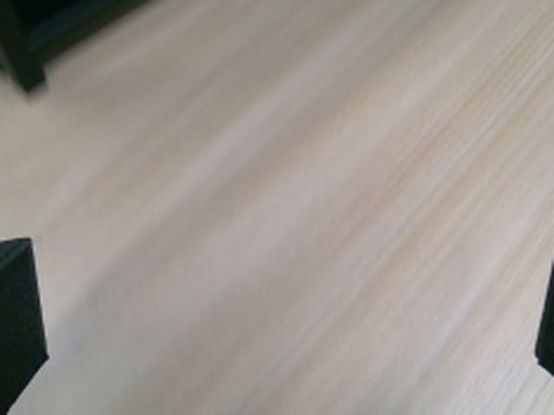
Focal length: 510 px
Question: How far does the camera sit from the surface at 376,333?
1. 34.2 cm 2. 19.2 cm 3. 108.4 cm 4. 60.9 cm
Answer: 2

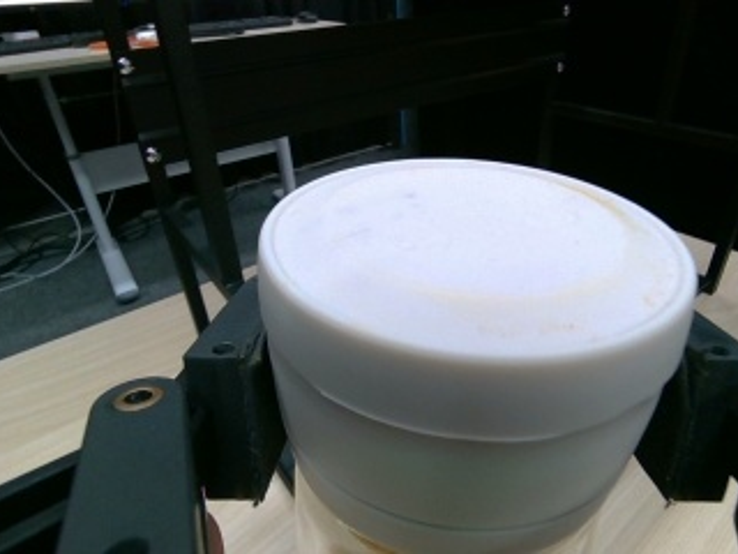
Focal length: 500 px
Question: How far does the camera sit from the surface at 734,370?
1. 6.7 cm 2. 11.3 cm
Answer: 1

